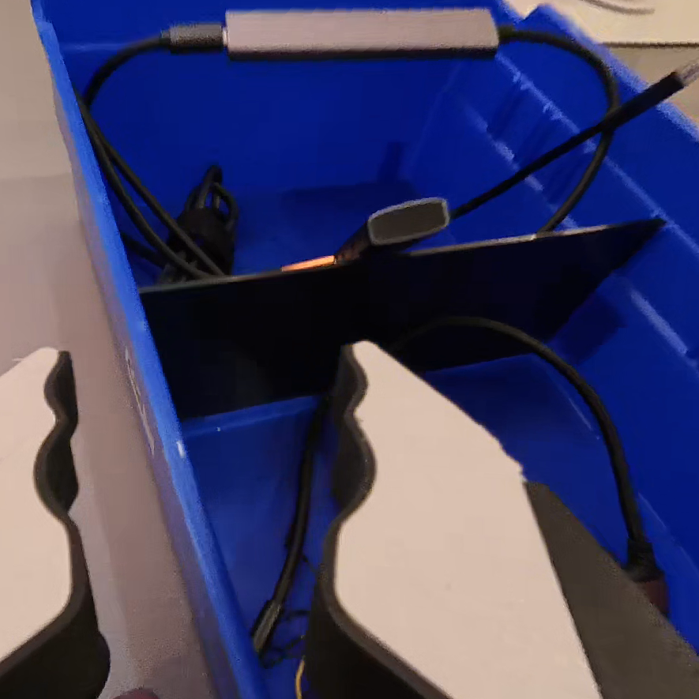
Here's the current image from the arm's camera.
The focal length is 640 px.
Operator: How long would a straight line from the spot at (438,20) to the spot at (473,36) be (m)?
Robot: 0.014 m
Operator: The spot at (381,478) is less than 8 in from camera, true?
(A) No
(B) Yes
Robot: (B)
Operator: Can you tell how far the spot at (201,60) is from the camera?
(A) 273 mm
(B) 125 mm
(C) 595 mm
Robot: (A)
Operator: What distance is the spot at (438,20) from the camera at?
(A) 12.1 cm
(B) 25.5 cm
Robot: (B)
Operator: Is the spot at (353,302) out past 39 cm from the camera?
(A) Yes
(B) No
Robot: (B)
